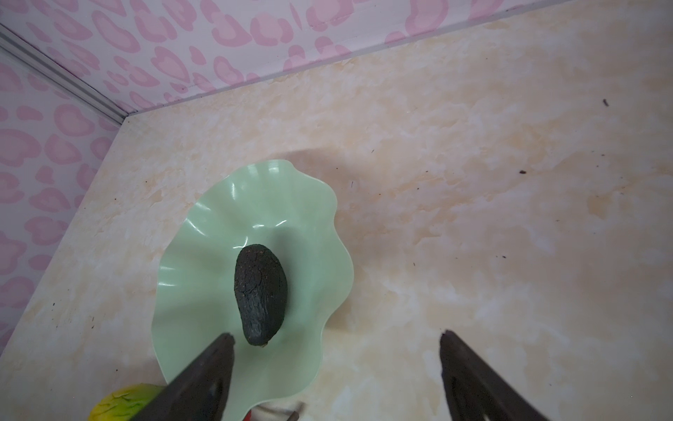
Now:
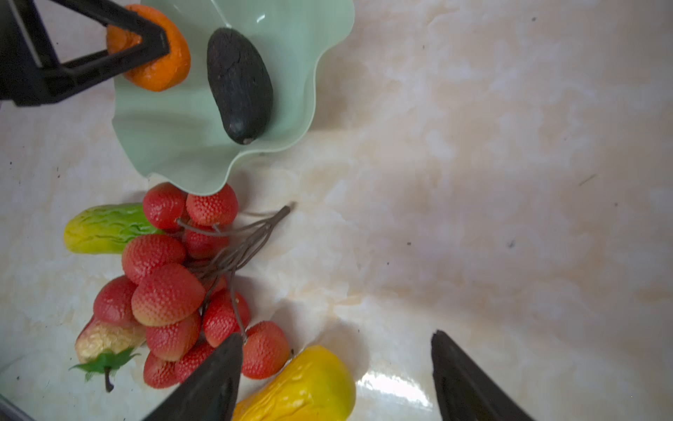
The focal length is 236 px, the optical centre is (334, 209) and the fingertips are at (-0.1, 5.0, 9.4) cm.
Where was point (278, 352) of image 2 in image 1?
out of view
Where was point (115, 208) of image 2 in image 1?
[140, 398]
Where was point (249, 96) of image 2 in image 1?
[267, 310]
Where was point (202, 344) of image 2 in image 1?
out of view
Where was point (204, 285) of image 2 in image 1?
out of view
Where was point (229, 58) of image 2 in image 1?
[252, 281]
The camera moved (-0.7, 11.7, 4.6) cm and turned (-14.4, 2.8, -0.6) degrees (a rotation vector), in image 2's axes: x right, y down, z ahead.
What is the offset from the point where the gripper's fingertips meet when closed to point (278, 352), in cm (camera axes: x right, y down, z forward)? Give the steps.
In image 1: out of view, so can't triangulate
Depth ≈ 17.2 cm
Right of the camera ≈ -4.1 cm
Down from the camera ≈ 9.7 cm
Offset = (right, down, depth) - fingertips = (-4.1, 9.7, 17.2) - (-0.1, 5.0, 9.4) = (-4.0, 4.7, 7.8) cm
Between the fingers? no
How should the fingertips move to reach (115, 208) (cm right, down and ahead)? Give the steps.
In image 1: (140, 398)
Lens distortion: small, but non-square pixels can throw off triangulation
Depth ≈ 22.5 cm
Right of the camera = (x - centre x) × depth / focal length = (115 - 334) × 22.5 / 236 = -20.9 cm
Down from the camera = (y - centre y) × depth / focal length = (208 - 209) × 22.5 / 236 = -0.1 cm
Offset = (right, down, depth) - fingertips = (-20.9, -0.1, 22.5) - (-0.1, 5.0, 9.4) = (-20.8, -5.1, 13.1) cm
Between the fingers? no
